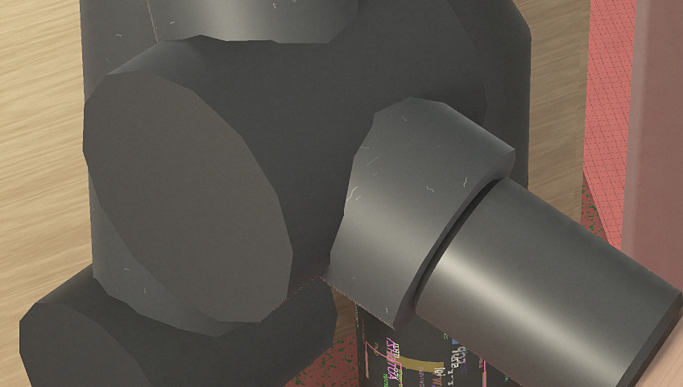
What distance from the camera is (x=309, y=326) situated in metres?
0.801

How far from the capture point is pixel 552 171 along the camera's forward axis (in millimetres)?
1060

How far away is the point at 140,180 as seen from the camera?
2.011 feet

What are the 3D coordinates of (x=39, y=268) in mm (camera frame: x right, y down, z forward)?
(-149, 37, 913)

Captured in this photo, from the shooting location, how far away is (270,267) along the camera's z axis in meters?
0.588

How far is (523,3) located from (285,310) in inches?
10.74

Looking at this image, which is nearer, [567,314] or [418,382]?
[567,314]

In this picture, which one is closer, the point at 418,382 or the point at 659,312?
the point at 659,312

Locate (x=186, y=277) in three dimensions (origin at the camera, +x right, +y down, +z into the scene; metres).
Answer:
(-0.052, 0.028, 0.624)

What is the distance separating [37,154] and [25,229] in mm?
42

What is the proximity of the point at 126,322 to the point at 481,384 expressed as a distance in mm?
250

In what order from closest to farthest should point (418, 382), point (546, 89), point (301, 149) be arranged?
point (301, 149) → point (418, 382) → point (546, 89)

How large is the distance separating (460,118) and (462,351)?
325mm

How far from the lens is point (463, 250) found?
23.22 inches

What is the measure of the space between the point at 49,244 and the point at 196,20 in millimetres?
337

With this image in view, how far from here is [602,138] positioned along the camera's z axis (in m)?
2.320

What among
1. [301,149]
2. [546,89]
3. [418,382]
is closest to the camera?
[301,149]

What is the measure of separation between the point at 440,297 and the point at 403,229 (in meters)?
0.027

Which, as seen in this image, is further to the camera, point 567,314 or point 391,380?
point 391,380

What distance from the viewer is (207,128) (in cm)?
57.4

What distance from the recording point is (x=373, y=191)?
0.589m

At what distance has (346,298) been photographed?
103.1 cm

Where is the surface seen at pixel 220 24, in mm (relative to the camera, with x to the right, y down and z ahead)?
(-39, -54, 591)
